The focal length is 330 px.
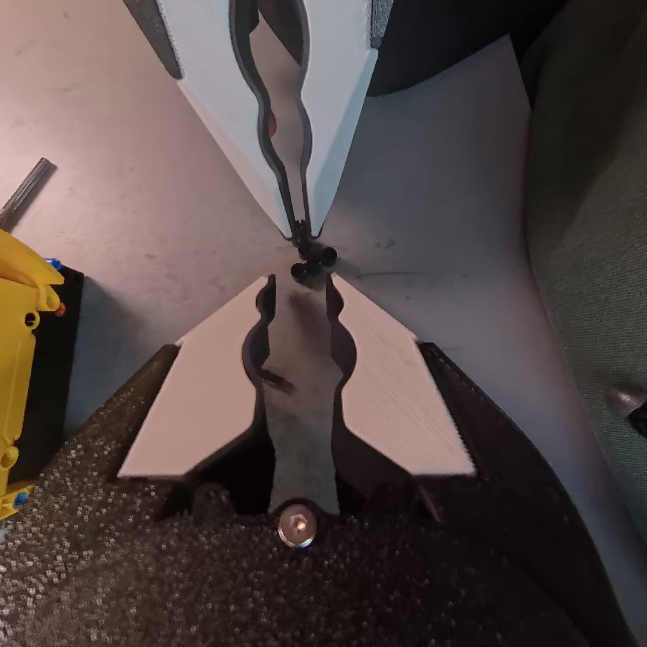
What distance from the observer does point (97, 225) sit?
0.16m

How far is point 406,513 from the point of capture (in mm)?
62

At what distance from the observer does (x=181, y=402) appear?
0.251ft

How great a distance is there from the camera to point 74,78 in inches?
6.83

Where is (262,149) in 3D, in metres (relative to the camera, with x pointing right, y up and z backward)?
(-0.021, 0.061, -0.113)

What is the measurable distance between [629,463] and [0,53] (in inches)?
14.04

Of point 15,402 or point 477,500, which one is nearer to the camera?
point 477,500

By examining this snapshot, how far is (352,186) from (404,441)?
0.448 feet

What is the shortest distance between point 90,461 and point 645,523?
177 millimetres

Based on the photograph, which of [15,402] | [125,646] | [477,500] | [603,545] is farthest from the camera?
[603,545]

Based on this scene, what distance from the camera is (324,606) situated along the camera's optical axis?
4.5cm

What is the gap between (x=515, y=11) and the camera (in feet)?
0.57

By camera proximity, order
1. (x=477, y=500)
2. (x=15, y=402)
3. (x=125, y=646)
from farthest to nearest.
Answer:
(x=15, y=402)
(x=477, y=500)
(x=125, y=646)

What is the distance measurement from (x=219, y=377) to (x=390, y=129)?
0.525 feet

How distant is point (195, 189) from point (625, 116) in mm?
182

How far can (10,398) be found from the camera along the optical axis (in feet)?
0.37

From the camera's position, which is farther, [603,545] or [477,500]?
[603,545]

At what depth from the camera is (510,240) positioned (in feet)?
0.55

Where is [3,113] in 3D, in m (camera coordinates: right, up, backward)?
(-0.175, 0.114, -0.169)

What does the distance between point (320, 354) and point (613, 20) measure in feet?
0.66

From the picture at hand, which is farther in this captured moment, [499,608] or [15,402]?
[15,402]

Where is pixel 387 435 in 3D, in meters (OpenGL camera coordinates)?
(0.013, -0.023, -0.072)

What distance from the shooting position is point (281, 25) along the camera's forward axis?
0.17m
